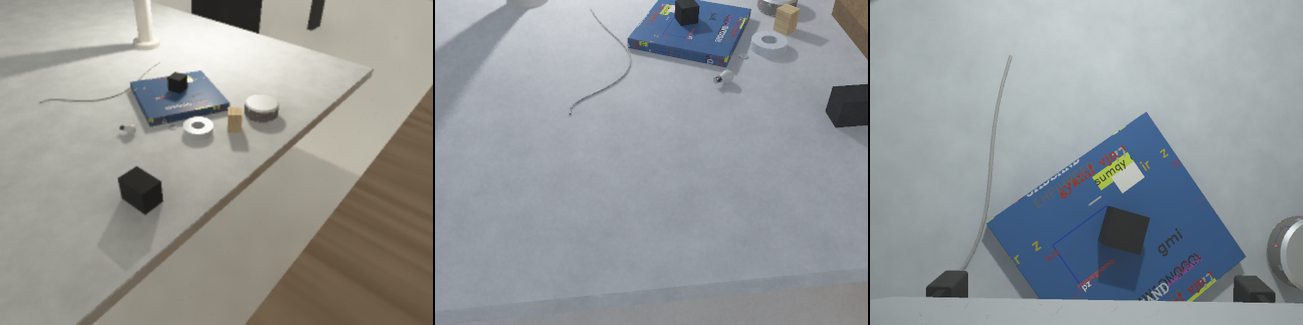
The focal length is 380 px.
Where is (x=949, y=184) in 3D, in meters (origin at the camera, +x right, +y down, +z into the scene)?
(-0.145, 0.024, 0.415)

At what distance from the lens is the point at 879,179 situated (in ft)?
1.336

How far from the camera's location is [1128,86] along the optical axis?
44.8cm

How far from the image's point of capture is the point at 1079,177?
411mm

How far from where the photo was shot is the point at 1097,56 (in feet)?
1.462

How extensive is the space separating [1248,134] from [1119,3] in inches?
8.80

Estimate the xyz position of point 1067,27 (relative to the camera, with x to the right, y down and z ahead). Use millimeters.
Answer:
(-22, -157, 443)

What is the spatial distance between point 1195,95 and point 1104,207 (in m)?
0.178

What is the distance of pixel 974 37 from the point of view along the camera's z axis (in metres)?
0.429

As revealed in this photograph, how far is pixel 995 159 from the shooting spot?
1.389ft

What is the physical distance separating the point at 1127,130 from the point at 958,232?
21.2cm

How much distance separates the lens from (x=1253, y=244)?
0.455 m

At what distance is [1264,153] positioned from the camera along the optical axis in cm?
46.5

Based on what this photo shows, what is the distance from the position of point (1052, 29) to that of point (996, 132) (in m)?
0.135

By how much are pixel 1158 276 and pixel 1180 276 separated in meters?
0.025

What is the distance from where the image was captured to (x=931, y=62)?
421mm

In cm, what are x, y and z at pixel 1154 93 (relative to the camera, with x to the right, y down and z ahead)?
(8.1, -8.3, 45.1)
